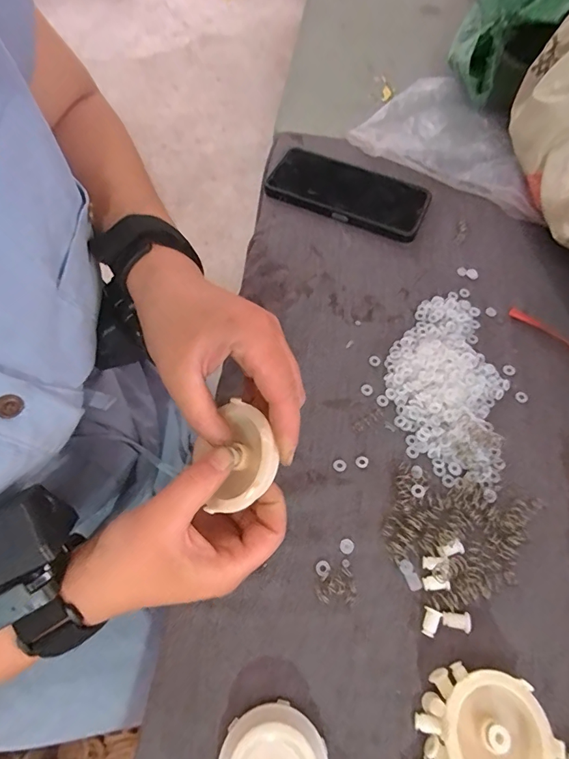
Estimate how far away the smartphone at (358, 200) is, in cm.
43.6
